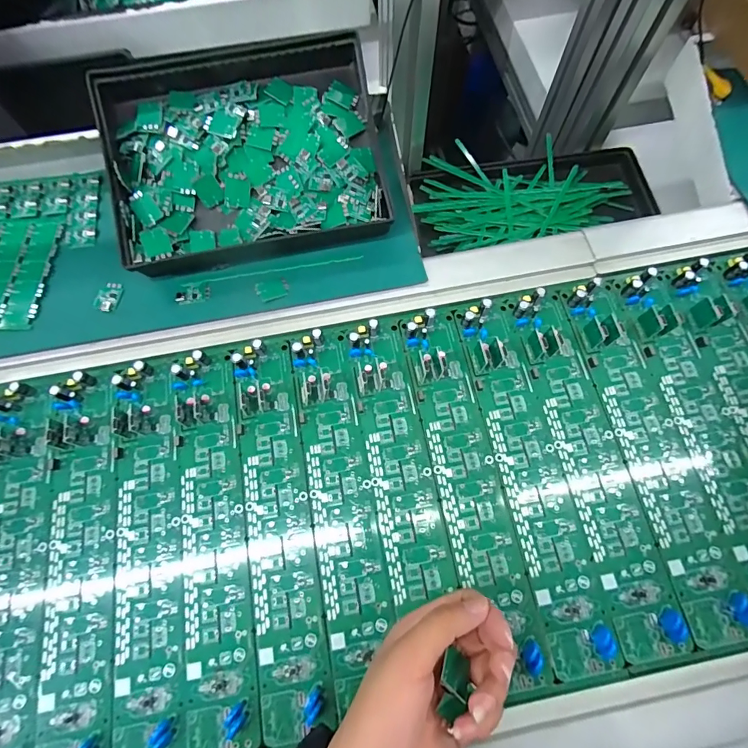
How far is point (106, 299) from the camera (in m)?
0.37
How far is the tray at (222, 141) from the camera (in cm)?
38.1
